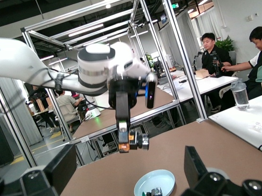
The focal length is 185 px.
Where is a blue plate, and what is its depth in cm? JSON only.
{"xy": [155, 182], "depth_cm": 80.0}
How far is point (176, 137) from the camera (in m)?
1.164
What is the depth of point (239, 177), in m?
0.691
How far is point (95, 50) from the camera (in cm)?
51.6
